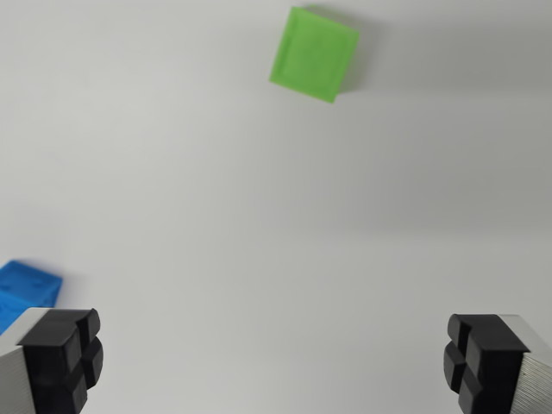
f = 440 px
For a two-finger grasp, how wide is the green cube at (316, 47) in cm? A rough figure will do.
5 centimetres
Estimate the distance from the camera to the blue cube at (28, 288). (in cm) A rough figure will do.
42 centimetres
